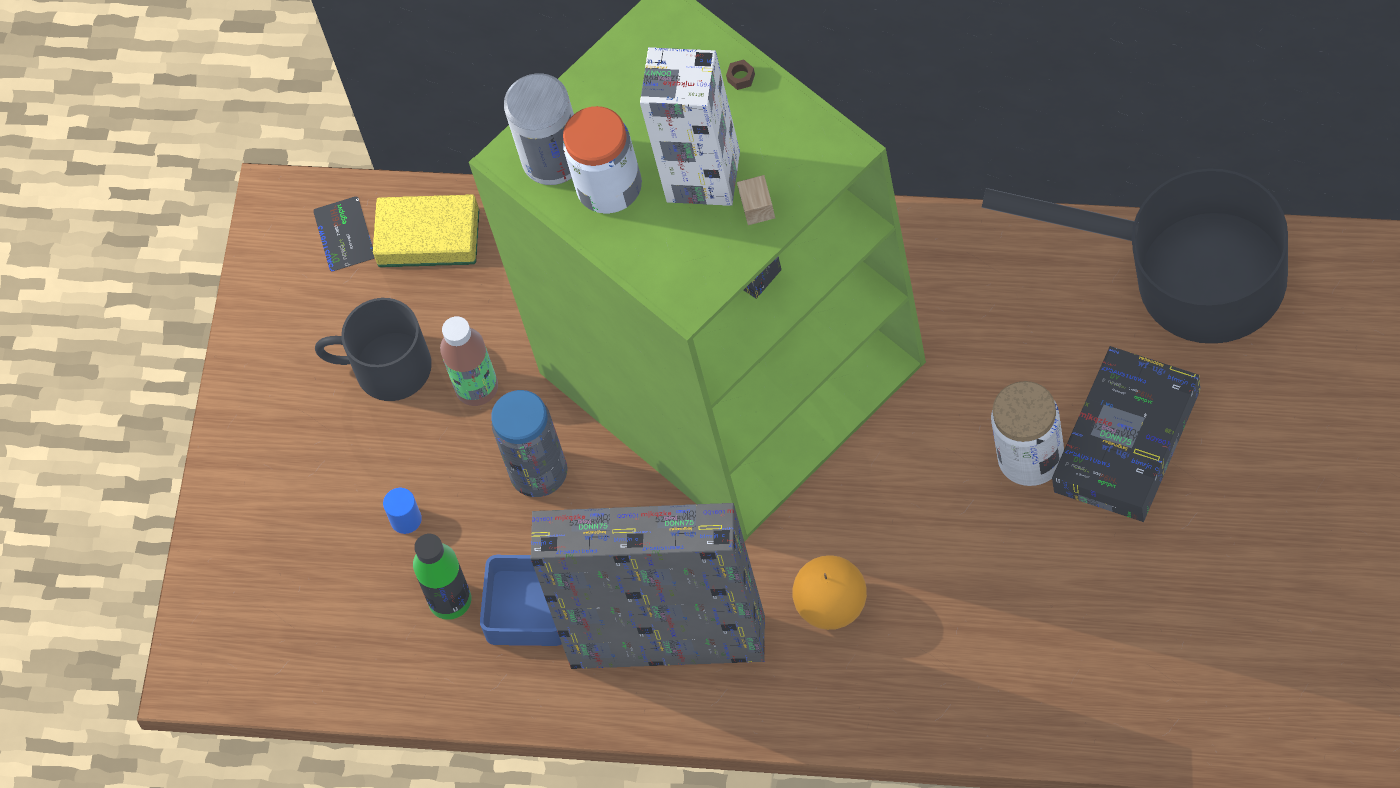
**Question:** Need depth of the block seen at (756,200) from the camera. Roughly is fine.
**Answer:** I'd estimate 5.1 metres.

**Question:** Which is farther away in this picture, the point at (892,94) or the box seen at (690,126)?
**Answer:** Looks like the point at (892,94).

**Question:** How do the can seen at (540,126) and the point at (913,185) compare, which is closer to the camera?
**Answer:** The closer one is the can seen at (540,126).

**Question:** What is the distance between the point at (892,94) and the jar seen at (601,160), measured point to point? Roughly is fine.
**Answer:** It comes to 1.1 metres.

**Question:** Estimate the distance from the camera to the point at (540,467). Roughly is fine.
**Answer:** I'd say 5.5 metres.

